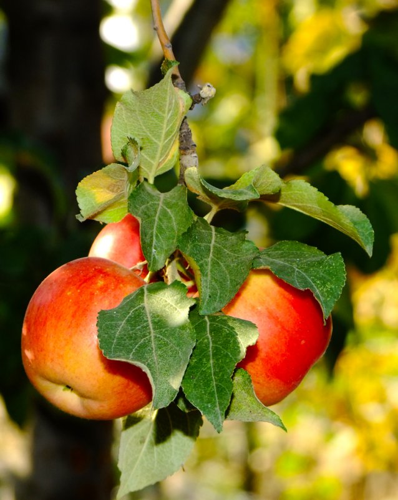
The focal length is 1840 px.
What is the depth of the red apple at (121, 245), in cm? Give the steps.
Opposite edges: (90, 249), (147, 272)
Real size ≈ 3.0 cm
Size in pixels = √((147 − 90)² + (272 − 249)²) = 61 px
Distance = focal length × real size / size in pixels = 1840 × 3.0 / 61 = 90.5 cm
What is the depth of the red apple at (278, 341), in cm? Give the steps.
Opposite edges: (319, 305), (253, 388)
Real size ≈ 4.9 cm
Size in pixels = √((319 − 253)² + (388 − 305)²) = 106 px
Distance = focal length × real size / size in pixels = 1840 × 4.9 / 106 = 85.1 cm
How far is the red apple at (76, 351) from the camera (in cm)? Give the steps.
Opposite edges: (86, 257), (86, 418)
Real size ≈ 7.2 cm
Size in pixels = 418 − 257 = 161 px
Distance = focal length × real size / size in pixels = 1840 × 7.2 / 161 = 82.3 cm
